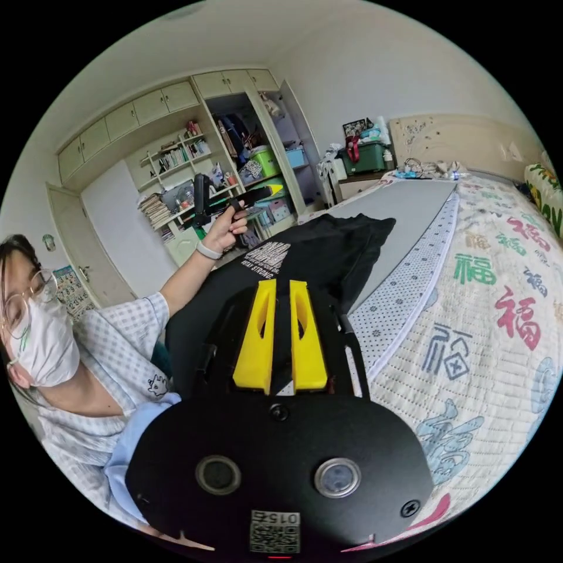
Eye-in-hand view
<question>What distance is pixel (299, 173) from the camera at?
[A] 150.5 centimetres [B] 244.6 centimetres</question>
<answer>[B] 244.6 centimetres</answer>
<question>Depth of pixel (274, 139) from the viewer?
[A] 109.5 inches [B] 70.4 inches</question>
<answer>[B] 70.4 inches</answer>
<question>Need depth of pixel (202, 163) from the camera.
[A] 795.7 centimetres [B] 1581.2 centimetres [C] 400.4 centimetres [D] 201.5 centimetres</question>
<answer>[D] 201.5 centimetres</answer>
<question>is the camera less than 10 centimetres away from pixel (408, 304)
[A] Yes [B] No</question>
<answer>[B] No</answer>
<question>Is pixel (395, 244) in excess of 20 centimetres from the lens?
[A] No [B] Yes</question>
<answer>[B] Yes</answer>
